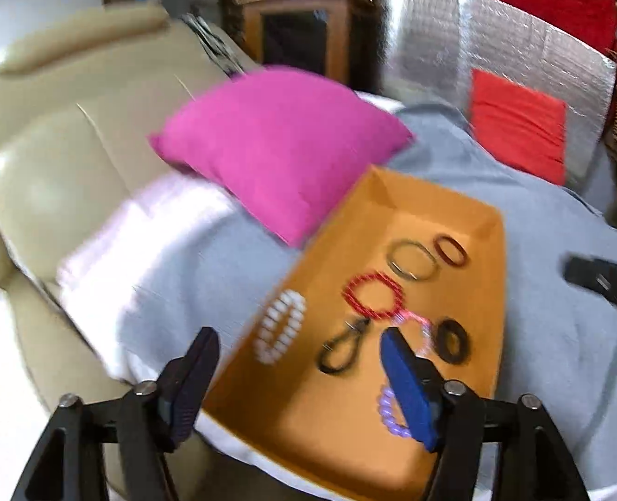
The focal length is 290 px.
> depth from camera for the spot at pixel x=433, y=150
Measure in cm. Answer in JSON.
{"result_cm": 59.5}
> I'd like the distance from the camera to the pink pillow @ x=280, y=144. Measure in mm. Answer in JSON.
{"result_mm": 362}
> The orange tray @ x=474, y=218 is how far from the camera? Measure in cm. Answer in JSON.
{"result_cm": 35.1}
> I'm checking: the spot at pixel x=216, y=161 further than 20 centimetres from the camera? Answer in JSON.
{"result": true}
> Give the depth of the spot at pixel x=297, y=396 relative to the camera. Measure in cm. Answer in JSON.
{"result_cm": 22.2}
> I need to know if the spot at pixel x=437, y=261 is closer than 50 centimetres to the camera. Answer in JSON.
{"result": true}
